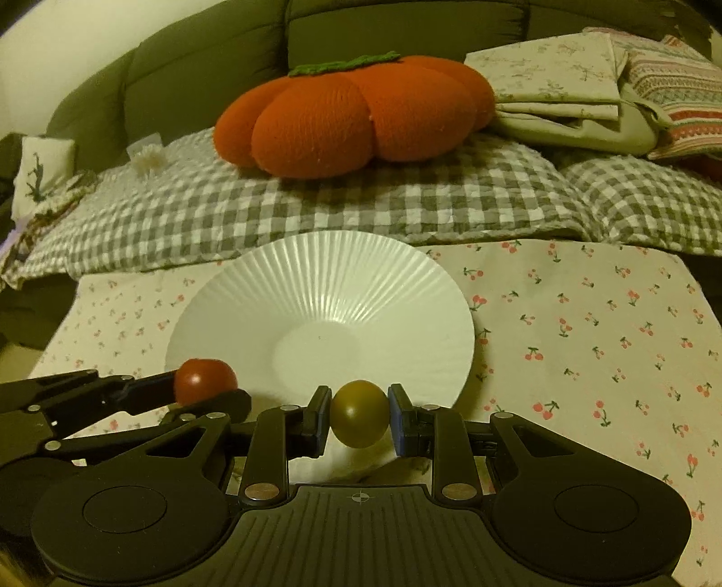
[request] Which is more close to camera, point column 258, row 451 or point column 185, row 374?
[reply] Point column 258, row 451
[request] What's the distance from my viewpoint to point column 278, row 109, in millimetres? Roughly is fine.
[reply] 287 mm
[request] Where along the depth axis is point column 203, row 387, counting from the camera, in millimetres? Roughly is fine.
[reply] 160 mm
[request] Compare the depth of point column 632, row 198 and point column 590, row 440; which is closer to the camera?
[reply] Point column 590, row 440
[request] Along the viewing direction, how far away is point column 136, row 386, in millimetres? Roughly is fine.
[reply] 146 mm
